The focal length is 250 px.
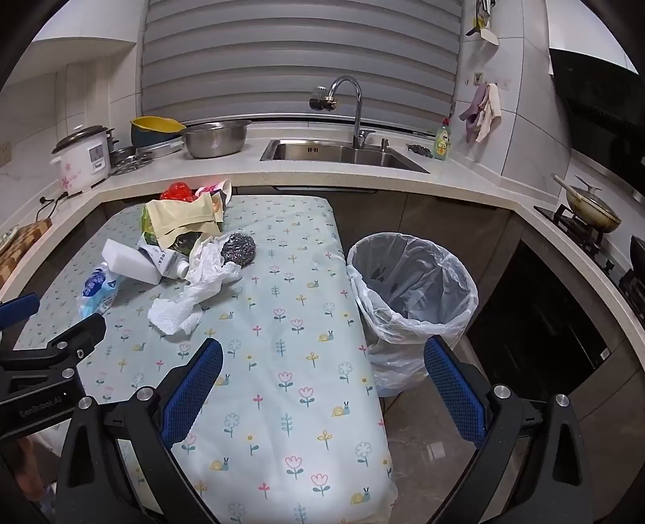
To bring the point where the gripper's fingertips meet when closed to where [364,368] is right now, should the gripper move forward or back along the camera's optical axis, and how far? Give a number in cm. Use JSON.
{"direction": "forward", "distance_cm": 14.4}

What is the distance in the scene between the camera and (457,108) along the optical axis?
1.006 m

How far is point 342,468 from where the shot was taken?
0.180 metres

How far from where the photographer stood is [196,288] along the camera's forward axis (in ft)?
0.973

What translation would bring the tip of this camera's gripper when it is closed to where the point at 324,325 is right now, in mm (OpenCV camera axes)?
(-1, 33, 191)

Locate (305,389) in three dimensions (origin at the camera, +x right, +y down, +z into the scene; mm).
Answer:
(-20, 127, 248)

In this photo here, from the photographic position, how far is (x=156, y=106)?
850 millimetres

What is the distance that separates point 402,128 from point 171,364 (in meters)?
1.377

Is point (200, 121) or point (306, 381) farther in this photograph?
point (200, 121)

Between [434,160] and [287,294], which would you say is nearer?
[287,294]

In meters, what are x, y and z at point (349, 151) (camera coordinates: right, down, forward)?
(0.113, -0.546, 1.046)

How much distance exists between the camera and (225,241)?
1.205ft

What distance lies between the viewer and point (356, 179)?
660 millimetres

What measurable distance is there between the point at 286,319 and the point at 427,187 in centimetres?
61.2

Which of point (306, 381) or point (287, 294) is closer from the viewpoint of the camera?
point (306, 381)

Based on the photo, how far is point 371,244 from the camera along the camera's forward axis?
496 millimetres

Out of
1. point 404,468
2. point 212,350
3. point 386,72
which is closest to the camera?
point 212,350

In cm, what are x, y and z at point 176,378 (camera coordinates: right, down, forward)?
(-5.5, 4.0, 7.5)

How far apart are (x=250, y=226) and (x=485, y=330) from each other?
3.603 ft

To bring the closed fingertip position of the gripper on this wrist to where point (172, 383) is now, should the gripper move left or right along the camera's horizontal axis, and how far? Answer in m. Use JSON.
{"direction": "left", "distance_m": 0.056}

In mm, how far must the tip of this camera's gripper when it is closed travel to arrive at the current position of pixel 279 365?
165

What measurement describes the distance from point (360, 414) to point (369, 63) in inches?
52.74

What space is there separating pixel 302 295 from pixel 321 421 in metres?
0.186

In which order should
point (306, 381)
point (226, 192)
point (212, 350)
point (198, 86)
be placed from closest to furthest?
point (212, 350) → point (306, 381) → point (226, 192) → point (198, 86)

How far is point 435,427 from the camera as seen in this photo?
0.835m

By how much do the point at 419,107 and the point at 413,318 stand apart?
112.0 centimetres

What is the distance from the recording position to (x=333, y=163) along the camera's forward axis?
71.5 centimetres
